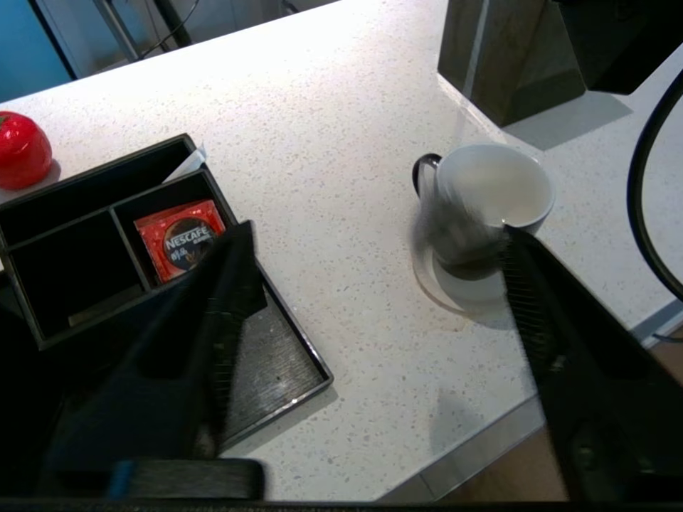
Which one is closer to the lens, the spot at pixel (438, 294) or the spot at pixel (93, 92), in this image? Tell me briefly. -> The spot at pixel (438, 294), by the look of it.
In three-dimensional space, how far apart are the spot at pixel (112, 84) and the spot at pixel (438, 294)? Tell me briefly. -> Roughly 47.9 centimetres.
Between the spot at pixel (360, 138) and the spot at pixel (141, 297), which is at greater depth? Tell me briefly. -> The spot at pixel (360, 138).
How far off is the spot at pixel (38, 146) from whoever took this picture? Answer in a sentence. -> It's about 46.3 centimetres away.
